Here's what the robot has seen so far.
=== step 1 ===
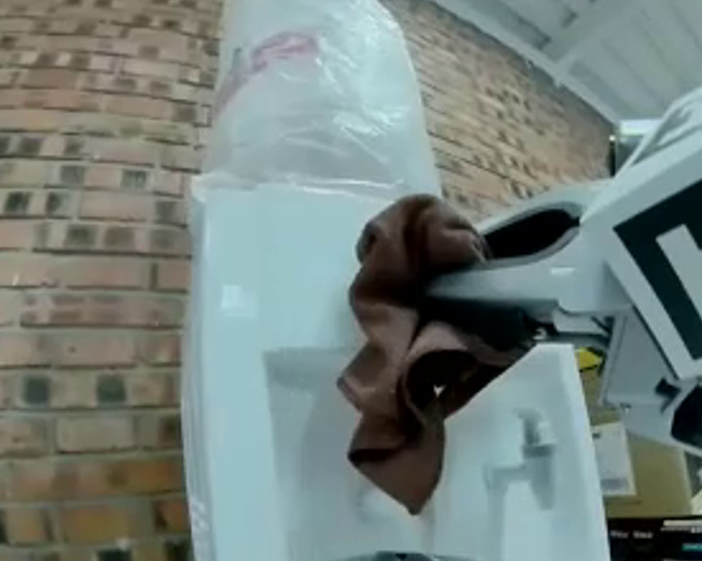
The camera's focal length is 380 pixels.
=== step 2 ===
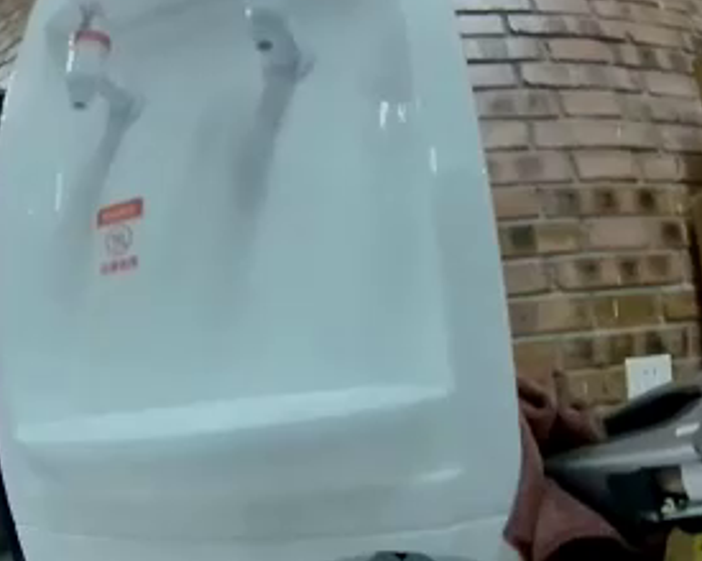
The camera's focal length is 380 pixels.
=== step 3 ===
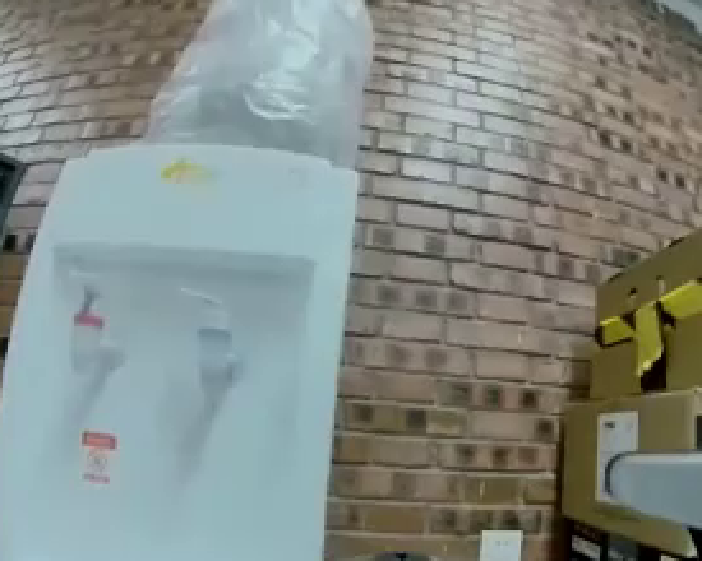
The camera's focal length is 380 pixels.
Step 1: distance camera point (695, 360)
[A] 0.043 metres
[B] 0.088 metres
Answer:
[B] 0.088 metres
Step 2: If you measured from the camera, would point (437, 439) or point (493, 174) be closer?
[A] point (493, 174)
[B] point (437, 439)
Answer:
[B] point (437, 439)
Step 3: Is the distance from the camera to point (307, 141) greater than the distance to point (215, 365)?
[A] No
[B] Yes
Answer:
[B] Yes
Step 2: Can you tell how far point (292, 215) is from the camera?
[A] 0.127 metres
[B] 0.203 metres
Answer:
[B] 0.203 metres
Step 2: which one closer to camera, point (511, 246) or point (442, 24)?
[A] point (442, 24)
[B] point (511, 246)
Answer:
[A] point (442, 24)
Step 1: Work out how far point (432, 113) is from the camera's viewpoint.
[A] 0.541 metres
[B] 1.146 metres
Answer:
[B] 1.146 metres
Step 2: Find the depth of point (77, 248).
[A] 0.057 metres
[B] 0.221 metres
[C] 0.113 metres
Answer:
[B] 0.221 metres
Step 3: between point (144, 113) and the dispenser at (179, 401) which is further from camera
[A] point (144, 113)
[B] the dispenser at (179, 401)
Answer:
[A] point (144, 113)
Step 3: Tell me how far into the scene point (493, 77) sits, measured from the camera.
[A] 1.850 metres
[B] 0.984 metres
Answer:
[B] 0.984 metres
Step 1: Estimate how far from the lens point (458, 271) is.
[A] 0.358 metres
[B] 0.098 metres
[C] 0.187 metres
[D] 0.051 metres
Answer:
[C] 0.187 metres
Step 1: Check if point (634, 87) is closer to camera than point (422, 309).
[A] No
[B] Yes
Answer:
[A] No
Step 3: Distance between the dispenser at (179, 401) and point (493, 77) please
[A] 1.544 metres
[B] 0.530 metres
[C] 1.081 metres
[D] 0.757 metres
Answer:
[C] 1.081 metres
